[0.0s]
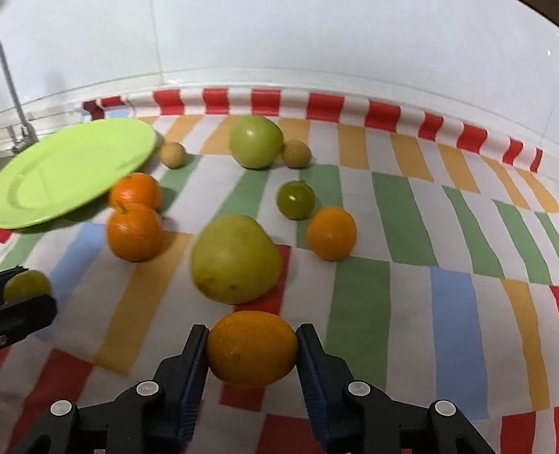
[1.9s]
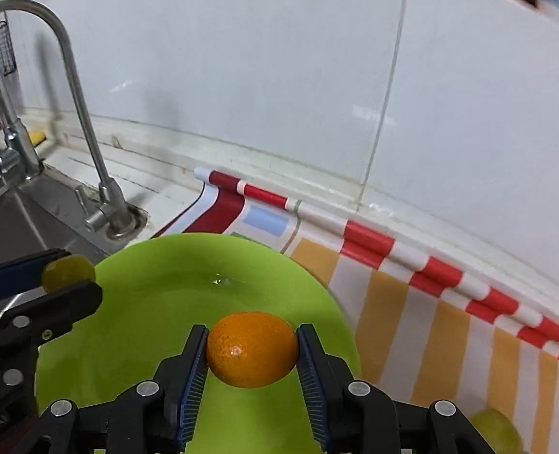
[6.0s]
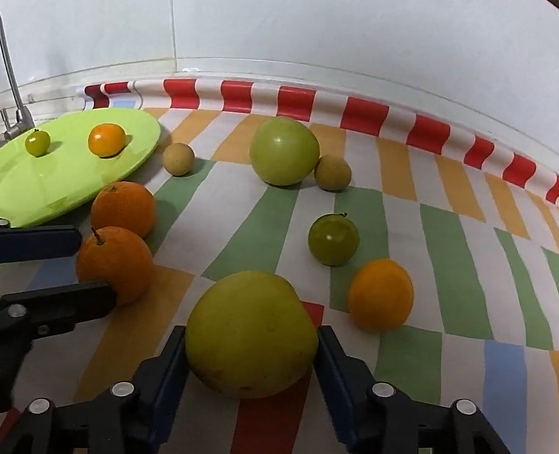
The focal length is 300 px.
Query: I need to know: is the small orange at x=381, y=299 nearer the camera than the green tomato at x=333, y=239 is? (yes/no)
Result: yes
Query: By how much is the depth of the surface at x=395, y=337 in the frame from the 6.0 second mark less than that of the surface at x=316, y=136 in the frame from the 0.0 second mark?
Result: 19 cm
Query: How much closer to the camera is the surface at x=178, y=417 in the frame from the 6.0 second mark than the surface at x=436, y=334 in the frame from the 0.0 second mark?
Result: 6 cm
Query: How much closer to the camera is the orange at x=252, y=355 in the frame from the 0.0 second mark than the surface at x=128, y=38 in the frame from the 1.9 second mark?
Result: 14 cm
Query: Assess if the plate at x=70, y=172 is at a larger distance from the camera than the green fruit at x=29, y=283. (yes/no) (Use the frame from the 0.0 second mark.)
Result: yes
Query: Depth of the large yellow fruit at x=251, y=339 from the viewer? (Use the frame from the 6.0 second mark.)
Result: 9 cm
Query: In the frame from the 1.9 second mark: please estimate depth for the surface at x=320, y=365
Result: 9 cm
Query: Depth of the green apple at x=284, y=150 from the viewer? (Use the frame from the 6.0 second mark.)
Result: 19 cm
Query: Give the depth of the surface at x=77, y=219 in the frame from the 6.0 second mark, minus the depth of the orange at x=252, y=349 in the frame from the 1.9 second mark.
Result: 8 cm
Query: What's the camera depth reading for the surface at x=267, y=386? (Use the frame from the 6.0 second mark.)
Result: 9 cm
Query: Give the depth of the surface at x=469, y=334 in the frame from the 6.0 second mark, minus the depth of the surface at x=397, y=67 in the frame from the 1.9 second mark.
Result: -3 cm
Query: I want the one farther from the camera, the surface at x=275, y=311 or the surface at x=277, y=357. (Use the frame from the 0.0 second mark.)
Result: the surface at x=275, y=311
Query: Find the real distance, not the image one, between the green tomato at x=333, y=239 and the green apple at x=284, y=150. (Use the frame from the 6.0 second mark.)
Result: 7 cm
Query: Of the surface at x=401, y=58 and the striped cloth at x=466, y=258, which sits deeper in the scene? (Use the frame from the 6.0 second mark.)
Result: the surface at x=401, y=58
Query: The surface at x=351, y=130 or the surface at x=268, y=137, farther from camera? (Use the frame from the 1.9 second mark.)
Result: the surface at x=268, y=137
